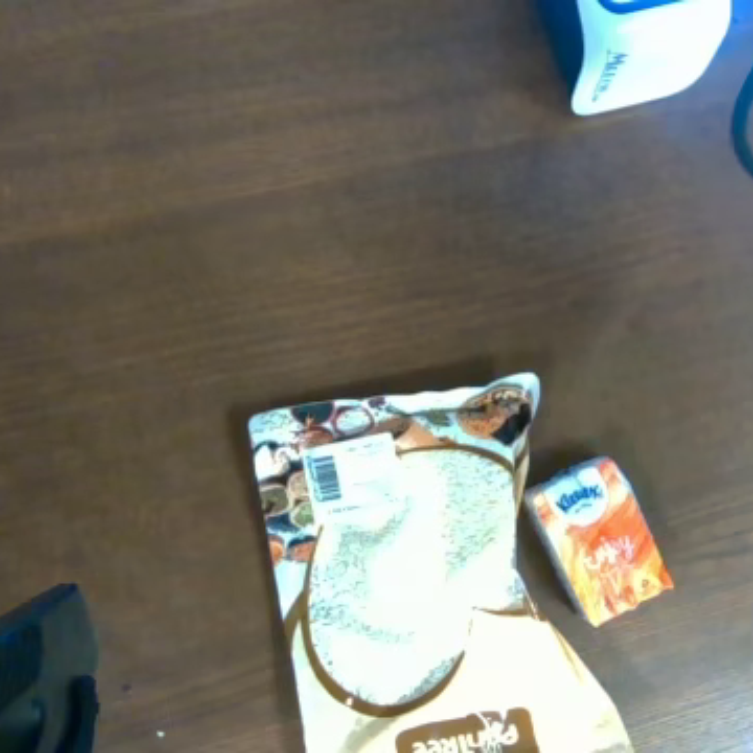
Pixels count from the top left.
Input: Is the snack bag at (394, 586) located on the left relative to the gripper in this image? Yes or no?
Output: Yes.
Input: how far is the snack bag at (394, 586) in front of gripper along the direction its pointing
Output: Around 7.6 in to go.
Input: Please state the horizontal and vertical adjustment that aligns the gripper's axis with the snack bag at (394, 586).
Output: It's 0.8 in left and 6.9 in down in the gripper's frame.
